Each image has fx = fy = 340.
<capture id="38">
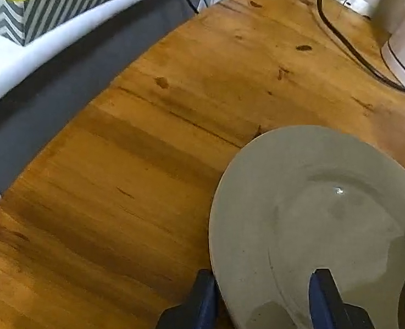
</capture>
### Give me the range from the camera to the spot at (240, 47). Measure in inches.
10.5 in

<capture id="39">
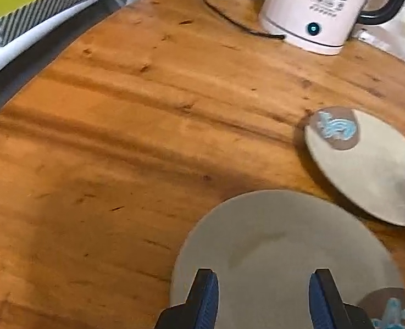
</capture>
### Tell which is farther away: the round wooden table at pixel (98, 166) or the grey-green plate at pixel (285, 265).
the round wooden table

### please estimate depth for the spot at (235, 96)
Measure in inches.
13.0 in

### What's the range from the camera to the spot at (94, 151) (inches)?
9.7 in

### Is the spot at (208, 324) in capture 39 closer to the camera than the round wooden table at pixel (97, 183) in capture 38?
yes

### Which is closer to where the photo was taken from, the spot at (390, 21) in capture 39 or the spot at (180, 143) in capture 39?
the spot at (180, 143) in capture 39

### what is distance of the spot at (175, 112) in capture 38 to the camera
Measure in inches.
8.0 in

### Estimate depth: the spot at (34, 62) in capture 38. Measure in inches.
8.6 in

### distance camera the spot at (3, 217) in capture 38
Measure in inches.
5.4 in

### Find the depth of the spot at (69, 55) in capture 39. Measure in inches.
12.9 in

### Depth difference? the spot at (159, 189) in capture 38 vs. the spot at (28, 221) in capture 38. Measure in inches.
1.1 in

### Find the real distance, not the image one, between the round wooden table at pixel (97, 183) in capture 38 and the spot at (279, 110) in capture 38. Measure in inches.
5.2 in

